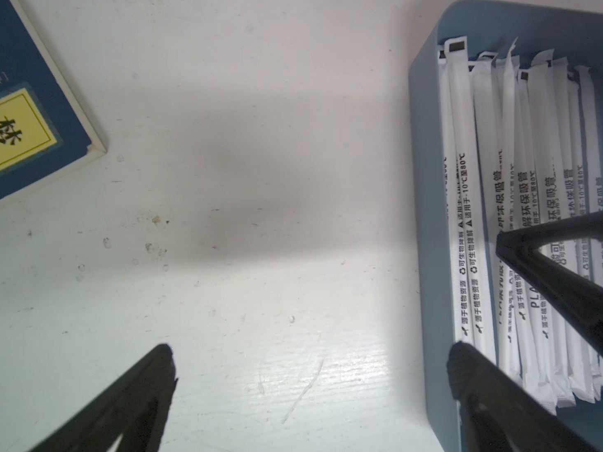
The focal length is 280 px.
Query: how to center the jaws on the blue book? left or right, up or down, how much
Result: left: 15.6 centimeters / up: 5.4 centimeters
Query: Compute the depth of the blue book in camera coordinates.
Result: about 14.0 centimeters
